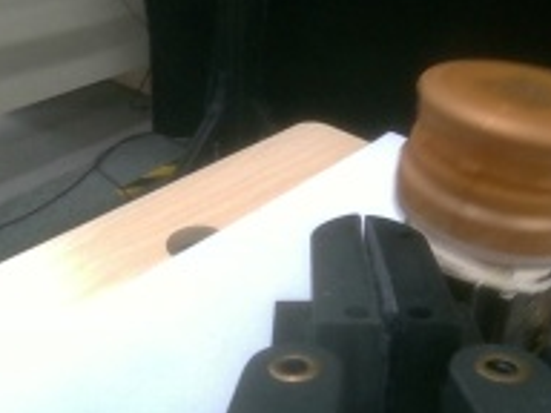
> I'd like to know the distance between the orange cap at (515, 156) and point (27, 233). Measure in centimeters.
156.7 cm
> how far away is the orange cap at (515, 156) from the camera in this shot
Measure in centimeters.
10.4 cm
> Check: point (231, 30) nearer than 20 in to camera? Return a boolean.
false
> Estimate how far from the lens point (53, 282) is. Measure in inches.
17.7 in
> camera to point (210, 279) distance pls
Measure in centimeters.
43.3 cm
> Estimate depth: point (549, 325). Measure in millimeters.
130 mm
